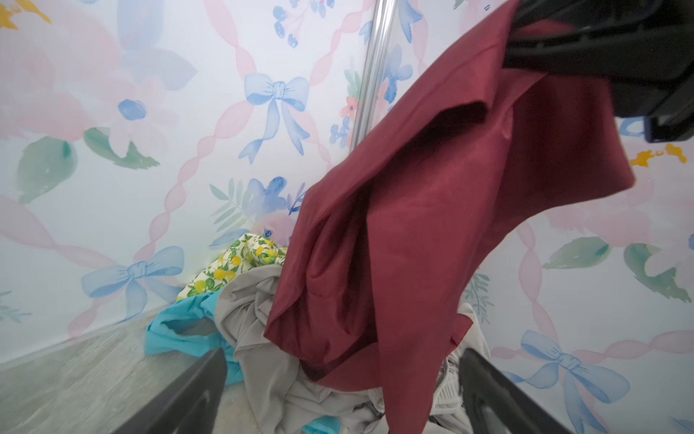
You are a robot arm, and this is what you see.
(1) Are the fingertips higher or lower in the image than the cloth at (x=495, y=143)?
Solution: lower
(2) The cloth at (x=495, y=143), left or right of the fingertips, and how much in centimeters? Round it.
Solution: right 7
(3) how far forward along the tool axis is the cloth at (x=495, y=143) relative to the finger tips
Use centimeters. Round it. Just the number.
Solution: 5
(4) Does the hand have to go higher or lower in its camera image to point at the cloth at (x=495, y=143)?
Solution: up
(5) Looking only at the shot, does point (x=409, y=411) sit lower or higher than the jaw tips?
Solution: lower
